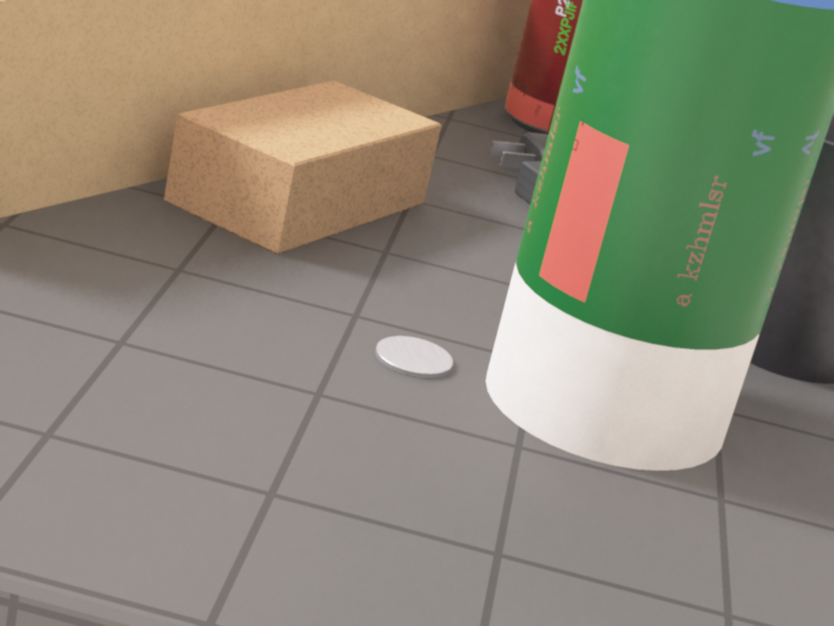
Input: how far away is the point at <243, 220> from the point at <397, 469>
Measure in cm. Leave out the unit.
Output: 15.2
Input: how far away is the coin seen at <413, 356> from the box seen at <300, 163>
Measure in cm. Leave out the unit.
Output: 8.7
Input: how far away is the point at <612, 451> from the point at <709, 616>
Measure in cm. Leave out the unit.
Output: 7.3
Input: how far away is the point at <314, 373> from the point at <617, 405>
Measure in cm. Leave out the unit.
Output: 9.1
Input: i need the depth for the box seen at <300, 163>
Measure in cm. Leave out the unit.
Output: 53.8
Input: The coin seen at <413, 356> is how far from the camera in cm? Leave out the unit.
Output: 49.4
